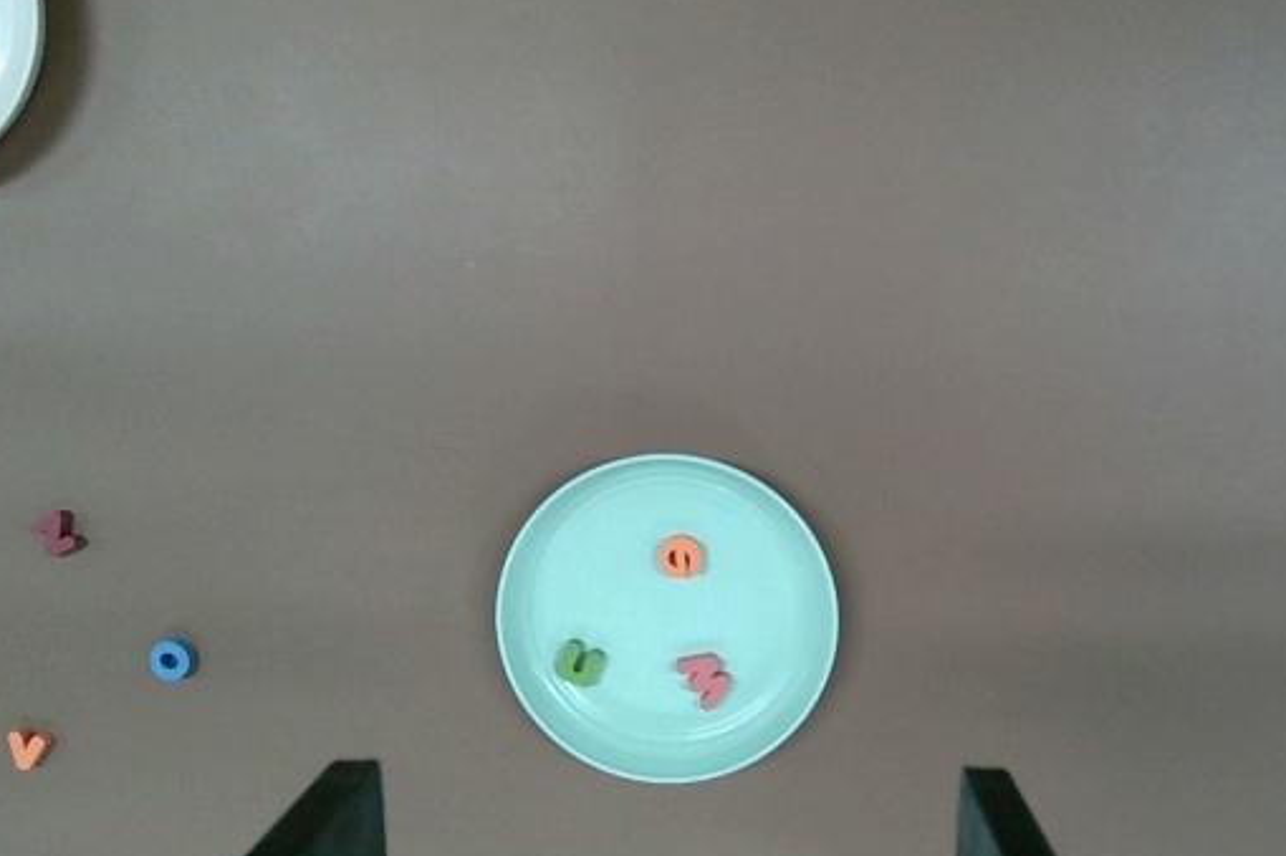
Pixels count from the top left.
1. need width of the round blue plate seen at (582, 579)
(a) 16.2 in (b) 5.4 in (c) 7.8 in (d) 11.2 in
c
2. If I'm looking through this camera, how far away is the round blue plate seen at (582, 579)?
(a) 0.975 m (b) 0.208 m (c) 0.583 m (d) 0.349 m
c
